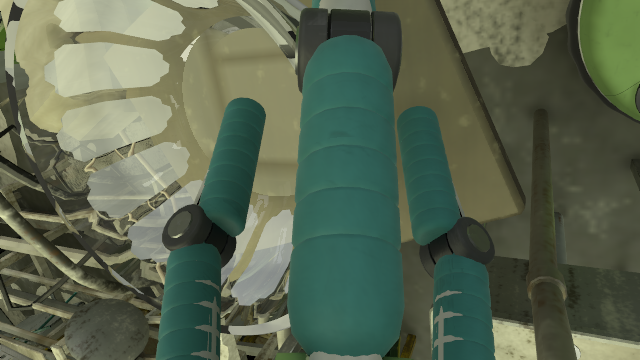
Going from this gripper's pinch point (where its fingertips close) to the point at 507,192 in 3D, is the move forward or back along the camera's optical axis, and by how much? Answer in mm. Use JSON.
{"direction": "forward", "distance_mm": 72}

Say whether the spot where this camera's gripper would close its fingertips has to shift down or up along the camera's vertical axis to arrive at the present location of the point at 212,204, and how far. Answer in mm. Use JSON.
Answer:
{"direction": "down", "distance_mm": 31}

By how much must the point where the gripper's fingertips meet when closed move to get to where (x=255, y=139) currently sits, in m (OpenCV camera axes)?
(-0.024, 0.012, 0.006)

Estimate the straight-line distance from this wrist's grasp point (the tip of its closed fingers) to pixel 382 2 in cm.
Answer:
8.2

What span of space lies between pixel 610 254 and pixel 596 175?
0.273m

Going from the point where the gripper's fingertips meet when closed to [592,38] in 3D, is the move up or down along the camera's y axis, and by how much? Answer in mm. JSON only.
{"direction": "up", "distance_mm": 280}

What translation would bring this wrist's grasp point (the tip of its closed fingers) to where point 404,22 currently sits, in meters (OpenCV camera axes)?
(0.032, -0.044, 0.059)

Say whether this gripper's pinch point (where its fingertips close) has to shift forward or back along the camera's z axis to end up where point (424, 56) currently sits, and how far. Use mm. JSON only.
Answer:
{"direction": "forward", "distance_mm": 61}

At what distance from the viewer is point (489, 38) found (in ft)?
3.984

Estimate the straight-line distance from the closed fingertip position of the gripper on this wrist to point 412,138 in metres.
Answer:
0.028

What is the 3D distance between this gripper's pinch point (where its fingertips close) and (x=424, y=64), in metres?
0.080

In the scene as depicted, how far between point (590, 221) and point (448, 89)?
4.494 feet

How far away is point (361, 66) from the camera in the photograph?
0.060m

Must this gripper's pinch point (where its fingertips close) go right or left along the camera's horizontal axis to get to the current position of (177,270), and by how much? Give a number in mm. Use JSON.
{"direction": "left", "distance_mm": 39}

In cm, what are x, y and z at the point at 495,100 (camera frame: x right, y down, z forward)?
(52.1, -23.6, 127.8)

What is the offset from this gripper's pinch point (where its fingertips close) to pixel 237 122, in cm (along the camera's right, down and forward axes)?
(-3.0, 0.7, 0.6)

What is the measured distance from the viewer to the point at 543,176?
2.800 feet

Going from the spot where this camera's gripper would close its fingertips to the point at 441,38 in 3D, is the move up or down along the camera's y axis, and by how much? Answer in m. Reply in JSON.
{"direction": "up", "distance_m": 0.036}

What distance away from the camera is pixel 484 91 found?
1280 millimetres
